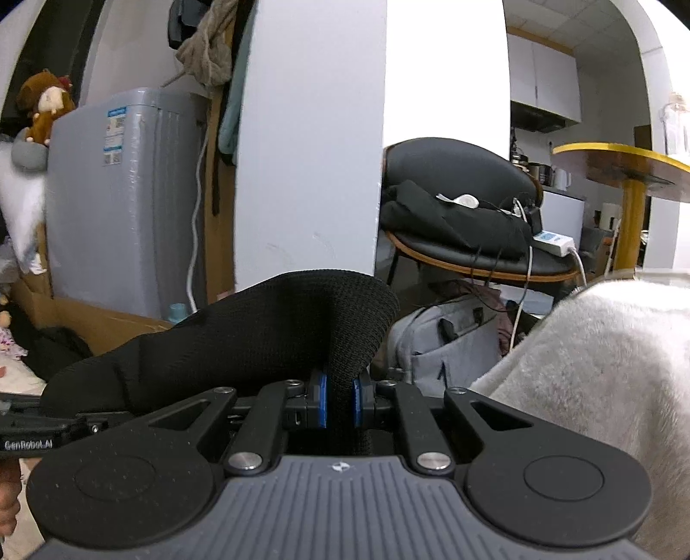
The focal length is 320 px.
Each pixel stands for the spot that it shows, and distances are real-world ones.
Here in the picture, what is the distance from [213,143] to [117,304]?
0.490 m

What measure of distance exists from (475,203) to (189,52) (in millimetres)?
823

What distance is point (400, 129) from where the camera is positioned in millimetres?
923

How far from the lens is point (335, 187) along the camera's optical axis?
0.471 metres

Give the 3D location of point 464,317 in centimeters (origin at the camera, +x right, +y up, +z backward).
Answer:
(25.9, -5.3, -65.4)

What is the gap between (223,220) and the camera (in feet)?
2.710

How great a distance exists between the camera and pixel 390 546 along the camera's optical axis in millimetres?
36

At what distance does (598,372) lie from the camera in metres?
0.128

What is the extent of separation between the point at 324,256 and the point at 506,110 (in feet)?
2.928

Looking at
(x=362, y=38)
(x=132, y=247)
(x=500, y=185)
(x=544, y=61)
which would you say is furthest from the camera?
(x=544, y=61)

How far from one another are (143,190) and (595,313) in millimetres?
833

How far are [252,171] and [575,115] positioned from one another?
293.8 centimetres

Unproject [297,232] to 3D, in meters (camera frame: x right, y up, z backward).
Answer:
(-0.070, 0.094, -0.497)

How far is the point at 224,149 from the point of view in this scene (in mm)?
689

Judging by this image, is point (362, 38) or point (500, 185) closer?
point (362, 38)

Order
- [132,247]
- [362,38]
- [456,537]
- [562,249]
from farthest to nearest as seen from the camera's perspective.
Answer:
[132,247] > [562,249] > [362,38] > [456,537]

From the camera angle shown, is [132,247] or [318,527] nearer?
[318,527]

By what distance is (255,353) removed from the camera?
0.127 m

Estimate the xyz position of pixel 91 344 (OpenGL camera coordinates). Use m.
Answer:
(-0.678, -0.141, -0.671)

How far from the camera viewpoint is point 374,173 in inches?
18.10

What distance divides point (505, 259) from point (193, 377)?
0.596m

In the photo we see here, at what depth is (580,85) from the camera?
1.880 metres

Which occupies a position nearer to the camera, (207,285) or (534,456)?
(534,456)
